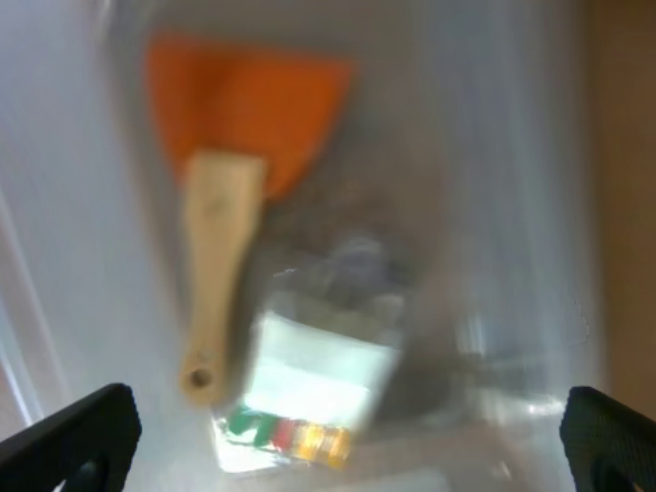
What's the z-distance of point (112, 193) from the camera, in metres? 0.241 metres
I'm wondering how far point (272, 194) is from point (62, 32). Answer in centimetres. 13.7 centimetres
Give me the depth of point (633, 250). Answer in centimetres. 24.0 centimetres
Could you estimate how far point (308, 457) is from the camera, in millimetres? 251 millimetres
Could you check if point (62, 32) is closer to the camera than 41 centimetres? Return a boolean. true
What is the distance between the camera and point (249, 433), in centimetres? 24.8 centimetres
